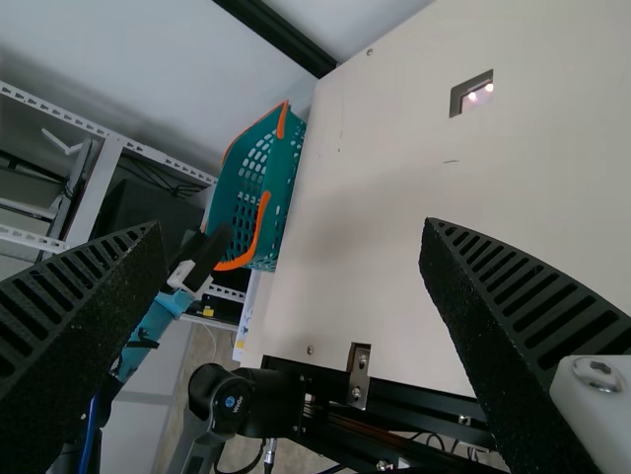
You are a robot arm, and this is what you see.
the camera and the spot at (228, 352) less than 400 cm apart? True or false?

True

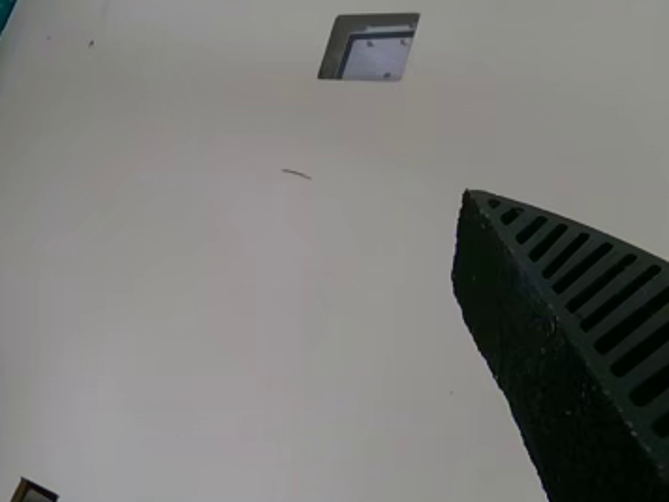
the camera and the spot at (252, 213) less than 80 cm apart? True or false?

True

